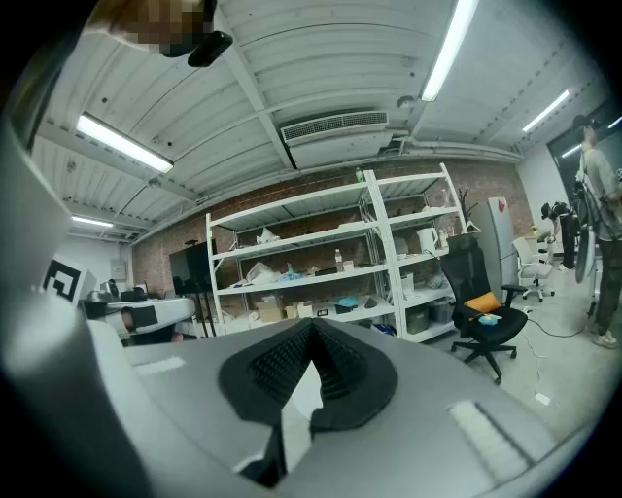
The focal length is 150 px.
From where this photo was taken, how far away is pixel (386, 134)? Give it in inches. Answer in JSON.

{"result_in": 54.7}

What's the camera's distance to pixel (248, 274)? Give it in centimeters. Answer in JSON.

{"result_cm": 149.0}

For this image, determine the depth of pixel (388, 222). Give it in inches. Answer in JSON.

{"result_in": 49.4}

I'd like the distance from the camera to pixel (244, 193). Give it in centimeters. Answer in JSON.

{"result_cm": 222.4}

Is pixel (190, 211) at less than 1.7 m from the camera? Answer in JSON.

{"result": false}

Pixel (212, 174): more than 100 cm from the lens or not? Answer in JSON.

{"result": true}

